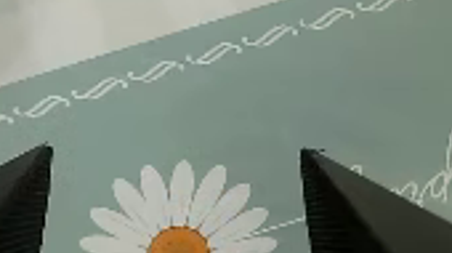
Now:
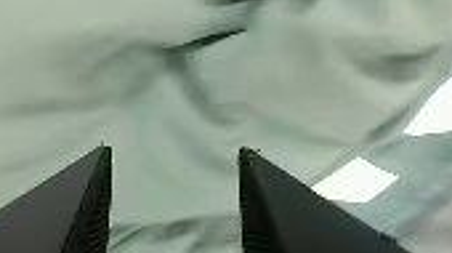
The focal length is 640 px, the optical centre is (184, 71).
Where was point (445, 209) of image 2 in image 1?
out of view
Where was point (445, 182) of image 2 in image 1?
out of view
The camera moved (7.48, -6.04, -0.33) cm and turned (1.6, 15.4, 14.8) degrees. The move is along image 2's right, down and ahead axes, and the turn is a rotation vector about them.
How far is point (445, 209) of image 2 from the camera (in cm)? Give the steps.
Match in image 1: out of view, so can't triangulate
Depth by eye ≈ 51.1 cm
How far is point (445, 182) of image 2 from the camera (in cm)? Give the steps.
Match in image 1: out of view, so can't triangulate
Depth by eye ≈ 51.0 cm
